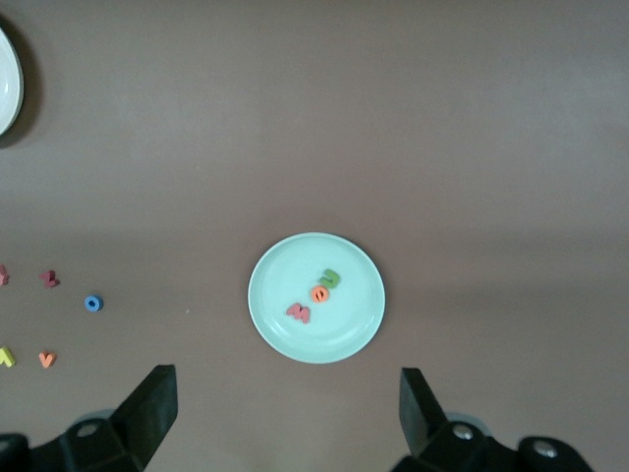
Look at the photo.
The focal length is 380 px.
(1) So how far away from us is the spot at (82,183) in this picture?
Solution: The camera is 569 millimeters from the spot at (82,183).
(2) what depth is the spot at (300,310) at
Solution: I'd say 575 millimeters.
(3) How far apart, point to point, are the spot at (59,83) and the spot at (82,183)?
Solution: About 144 millimeters, straight-line.
(4) In three-dimensional space, how far apart are the spot at (470,93) and the spot at (582,206)?
Solution: About 220 millimeters, straight-line.
(5) Measure the spot at (300,310) to the spot at (409,47), straight line.
Solution: 395 millimeters or so.
